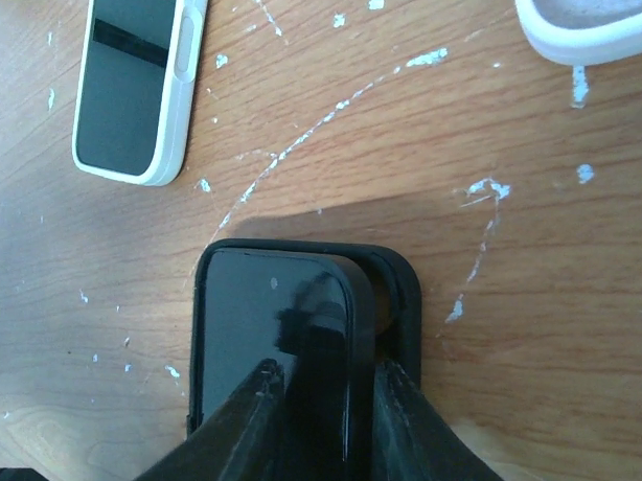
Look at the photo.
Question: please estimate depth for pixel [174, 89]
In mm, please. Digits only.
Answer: 148

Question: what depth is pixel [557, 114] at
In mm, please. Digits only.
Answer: 86

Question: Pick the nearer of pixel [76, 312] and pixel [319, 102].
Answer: pixel [319, 102]

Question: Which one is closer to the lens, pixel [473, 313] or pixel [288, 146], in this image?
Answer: pixel [473, 313]

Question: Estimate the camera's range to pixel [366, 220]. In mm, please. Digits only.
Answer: 113

